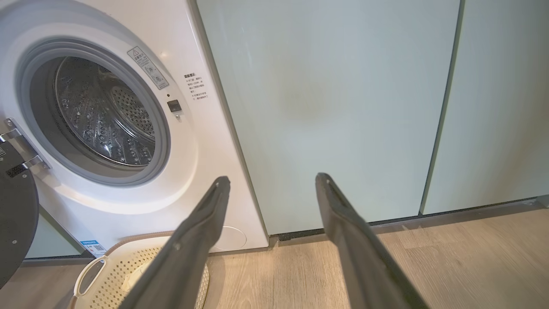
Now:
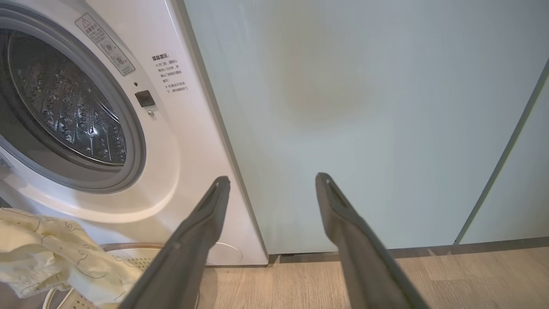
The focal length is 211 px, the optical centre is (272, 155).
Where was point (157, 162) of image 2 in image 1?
[178, 156]
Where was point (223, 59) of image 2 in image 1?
[233, 75]
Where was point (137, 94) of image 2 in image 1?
[168, 102]
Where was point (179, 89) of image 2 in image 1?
[201, 97]
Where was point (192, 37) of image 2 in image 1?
[212, 61]
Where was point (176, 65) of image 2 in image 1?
[200, 80]
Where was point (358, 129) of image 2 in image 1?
[329, 121]
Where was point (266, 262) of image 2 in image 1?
[266, 244]
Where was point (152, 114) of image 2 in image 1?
[178, 117]
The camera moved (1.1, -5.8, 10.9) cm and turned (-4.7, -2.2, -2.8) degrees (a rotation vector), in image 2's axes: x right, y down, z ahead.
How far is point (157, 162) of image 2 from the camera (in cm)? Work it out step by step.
Same point in image 1: (178, 156)
Lens distortion: small
Corrected for the turn = (178, 156) rotated by (4.7, 2.2, 2.8) degrees = (188, 134)
Parallax in x = 188 - 157 = 31 px
Pixels from centre = 188 - 272 = -84 px
Depth = (focal length × move right - pixels from centre × move ahead) / parallax = (211 × 1.1 - (-84) × 10.9) / 31 = (232.1 - (-915.6)) / 31 = 1147.7 / 31 = 37.0 cm
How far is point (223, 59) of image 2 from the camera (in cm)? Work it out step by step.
Same point in image 1: (233, 75)
Lens distortion: small
Corrected for the turn = (233, 75) rotated by (4.7, 2.2, 2.8) degrees = (245, 53)
Parallax in x = 245 - 223 = 22 px
Pixels from centre = 245 - 272 = -27 px
Depth = (focal length × move right - pixels from centre × move ahead) / parallax = (211 × 1.1 - (-27) × 10.9) / 22 = (232.1 - (-294.3)) / 22 = 526.4 / 22 = 23.9 cm
